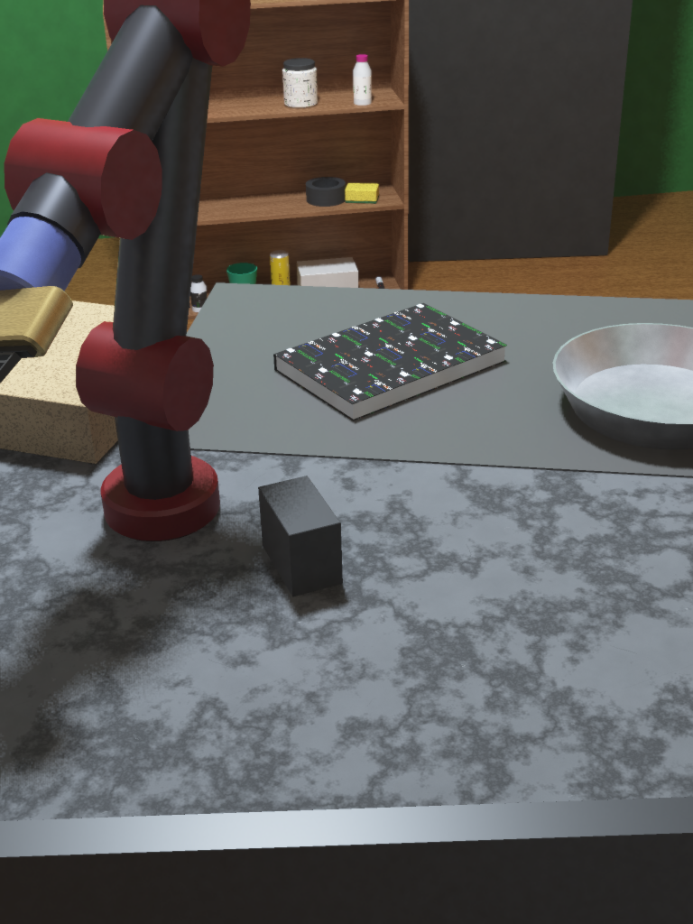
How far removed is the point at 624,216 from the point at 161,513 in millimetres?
3185

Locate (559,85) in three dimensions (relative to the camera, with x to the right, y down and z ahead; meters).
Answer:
(0.609, -1.080, 3.400)

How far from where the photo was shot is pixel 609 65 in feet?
11.069

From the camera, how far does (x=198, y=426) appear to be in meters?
1.316

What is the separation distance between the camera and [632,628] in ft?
3.312

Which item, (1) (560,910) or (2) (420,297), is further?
(2) (420,297)

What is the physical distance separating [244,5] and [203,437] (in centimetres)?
45.8

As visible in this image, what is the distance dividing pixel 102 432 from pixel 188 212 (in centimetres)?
30.5

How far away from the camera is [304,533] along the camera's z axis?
1.026 metres

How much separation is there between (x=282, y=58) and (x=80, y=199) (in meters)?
2.439

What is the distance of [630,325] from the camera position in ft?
4.613

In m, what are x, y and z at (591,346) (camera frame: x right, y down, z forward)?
(0.287, -0.135, 1.391)

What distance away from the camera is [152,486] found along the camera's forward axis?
1.125 m

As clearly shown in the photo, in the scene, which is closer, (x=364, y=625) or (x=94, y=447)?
(x=364, y=625)

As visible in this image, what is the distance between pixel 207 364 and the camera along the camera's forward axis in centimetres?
110.6

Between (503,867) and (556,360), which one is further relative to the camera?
(556,360)

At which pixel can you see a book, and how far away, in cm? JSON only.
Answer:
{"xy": [389, 360], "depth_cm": 139.2}

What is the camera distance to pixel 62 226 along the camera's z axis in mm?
918
